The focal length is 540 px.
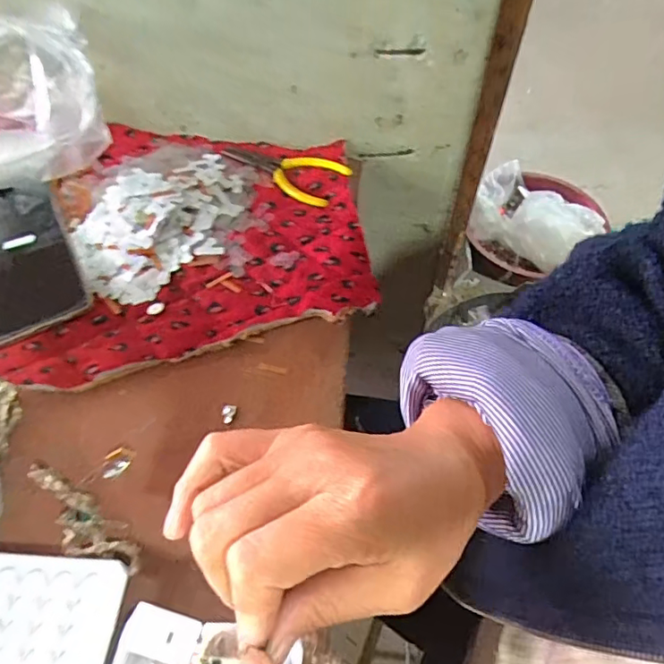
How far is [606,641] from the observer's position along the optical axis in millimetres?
245

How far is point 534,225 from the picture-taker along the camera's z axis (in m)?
1.32

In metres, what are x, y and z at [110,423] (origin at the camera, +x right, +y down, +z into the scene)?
(-0.148, 0.061, 0.358)

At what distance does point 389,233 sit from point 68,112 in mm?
344

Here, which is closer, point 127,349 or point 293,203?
point 127,349

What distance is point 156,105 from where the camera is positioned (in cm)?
50.3

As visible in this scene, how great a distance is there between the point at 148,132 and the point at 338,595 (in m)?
0.47

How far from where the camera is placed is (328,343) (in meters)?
0.40

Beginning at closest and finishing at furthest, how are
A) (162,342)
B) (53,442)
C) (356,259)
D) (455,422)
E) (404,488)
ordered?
(404,488), (455,422), (53,442), (162,342), (356,259)

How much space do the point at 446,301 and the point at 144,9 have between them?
105.8 cm

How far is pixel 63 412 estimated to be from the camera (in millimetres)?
361

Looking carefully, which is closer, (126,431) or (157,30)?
(126,431)

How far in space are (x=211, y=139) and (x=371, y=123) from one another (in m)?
0.16

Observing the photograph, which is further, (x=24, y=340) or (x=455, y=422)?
(x=24, y=340)

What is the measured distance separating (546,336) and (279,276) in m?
0.21

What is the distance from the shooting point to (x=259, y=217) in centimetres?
46.6

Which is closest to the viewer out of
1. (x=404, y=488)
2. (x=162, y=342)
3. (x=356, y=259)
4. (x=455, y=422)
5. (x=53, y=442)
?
(x=404, y=488)

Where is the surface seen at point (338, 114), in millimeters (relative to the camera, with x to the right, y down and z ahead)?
(6, -206, 507)

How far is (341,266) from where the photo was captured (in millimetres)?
433

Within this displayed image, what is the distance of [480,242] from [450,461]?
4.194ft

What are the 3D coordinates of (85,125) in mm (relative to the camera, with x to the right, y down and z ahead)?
(-203, -170, 441)

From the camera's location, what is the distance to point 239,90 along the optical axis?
0.49 metres

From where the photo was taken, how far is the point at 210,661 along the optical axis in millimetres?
205
